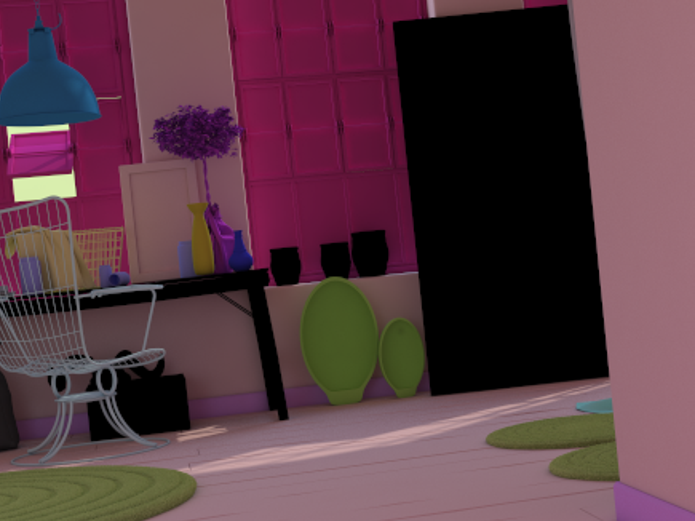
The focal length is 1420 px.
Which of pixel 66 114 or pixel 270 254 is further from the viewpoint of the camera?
pixel 270 254

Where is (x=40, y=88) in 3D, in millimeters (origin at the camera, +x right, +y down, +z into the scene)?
(-1529, -860, 7284)

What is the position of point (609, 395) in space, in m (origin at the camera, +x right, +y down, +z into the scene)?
(1.33, 0.68, 7.08)

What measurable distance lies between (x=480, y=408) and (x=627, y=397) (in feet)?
11.2

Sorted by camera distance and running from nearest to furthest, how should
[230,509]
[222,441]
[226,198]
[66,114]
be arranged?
[230,509] → [222,441] → [66,114] → [226,198]

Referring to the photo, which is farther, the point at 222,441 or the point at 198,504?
the point at 222,441

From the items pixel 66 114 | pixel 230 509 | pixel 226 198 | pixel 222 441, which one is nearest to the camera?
pixel 230 509

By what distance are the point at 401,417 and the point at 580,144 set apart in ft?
7.07

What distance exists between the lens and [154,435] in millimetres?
7568

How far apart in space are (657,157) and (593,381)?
15.2 ft

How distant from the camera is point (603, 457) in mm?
4876

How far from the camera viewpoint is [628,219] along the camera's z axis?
3621 mm

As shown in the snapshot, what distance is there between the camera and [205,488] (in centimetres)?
546

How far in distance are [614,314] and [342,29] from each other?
508 centimetres

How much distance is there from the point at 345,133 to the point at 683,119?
5465mm

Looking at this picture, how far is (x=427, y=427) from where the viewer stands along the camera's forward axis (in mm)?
6589

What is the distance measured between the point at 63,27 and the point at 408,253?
2397 mm

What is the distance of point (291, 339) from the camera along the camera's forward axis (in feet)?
27.2

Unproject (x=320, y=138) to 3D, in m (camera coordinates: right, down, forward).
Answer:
(-0.16, -0.73, 8.56)

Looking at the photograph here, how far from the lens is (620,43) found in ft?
11.7

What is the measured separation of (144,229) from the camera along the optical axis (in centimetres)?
812

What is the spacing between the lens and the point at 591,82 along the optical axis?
3.81 metres
